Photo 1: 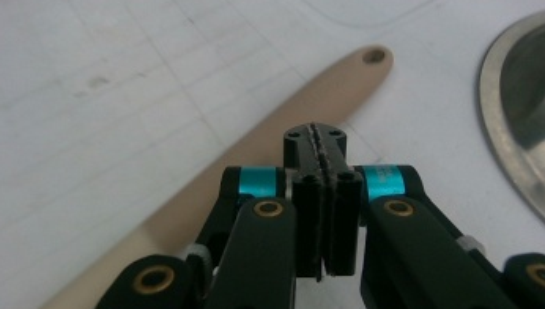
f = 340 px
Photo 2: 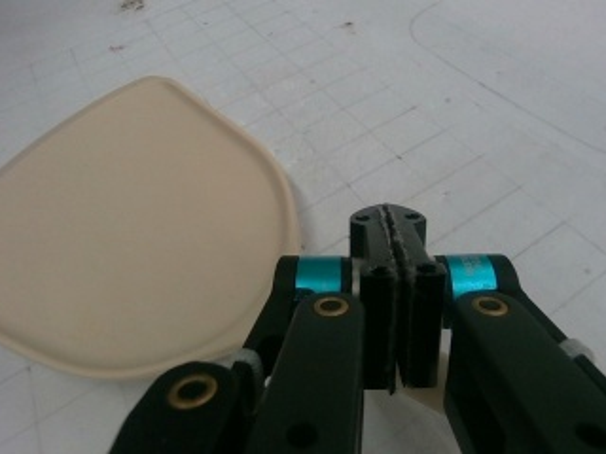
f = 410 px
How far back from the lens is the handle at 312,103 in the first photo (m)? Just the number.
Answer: 0.138
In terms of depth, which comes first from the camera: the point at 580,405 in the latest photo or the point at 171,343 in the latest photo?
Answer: point at 580,405 in the latest photo
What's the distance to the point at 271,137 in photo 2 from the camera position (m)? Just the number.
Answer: 0.178
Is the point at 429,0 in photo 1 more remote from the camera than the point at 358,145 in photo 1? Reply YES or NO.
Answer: YES
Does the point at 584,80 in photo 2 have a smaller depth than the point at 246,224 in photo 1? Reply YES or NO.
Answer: NO
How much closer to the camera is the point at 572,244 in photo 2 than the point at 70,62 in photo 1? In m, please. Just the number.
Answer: 0.045
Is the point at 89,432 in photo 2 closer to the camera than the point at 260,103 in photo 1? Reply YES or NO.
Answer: YES
